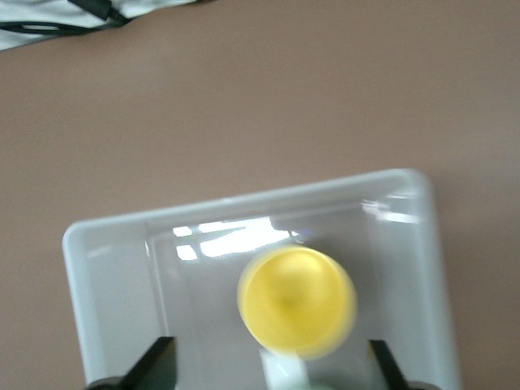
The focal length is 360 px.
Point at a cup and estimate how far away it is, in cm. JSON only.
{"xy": [297, 303], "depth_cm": 29.0}
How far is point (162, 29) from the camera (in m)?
0.339
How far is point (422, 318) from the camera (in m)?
0.325
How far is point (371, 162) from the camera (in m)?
0.329
